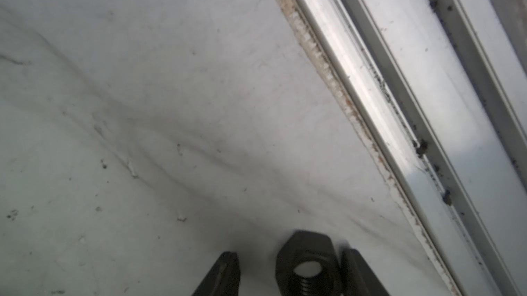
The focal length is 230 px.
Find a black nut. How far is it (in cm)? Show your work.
Location: (310, 284)
Endpoints: (276, 277), (339, 267)
Size in the image = √((339 - 276)² + (277 - 267)²) = 64 px
Actual size ≈ 2.3 cm
Distance = focal length · actual size / size in the image = 230 · 2.3 / 64 = 8.3 cm
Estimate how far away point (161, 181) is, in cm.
9.0
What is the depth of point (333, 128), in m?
0.088
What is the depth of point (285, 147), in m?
0.089
